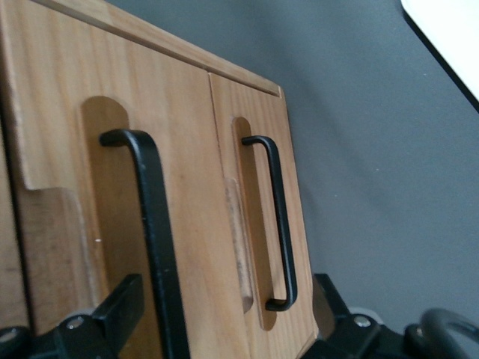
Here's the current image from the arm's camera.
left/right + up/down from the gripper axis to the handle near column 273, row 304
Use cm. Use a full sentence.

To line the gripper up with the handle near column 273, row 304 in its own frame, it should move 3.8 cm right and 8.0 cm down.

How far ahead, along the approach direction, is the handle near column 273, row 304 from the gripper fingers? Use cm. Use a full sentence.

Ignoring sideways offset, the handle near column 273, row 304 is ahead of the fingertips along the gripper's axis by 10.8 cm.

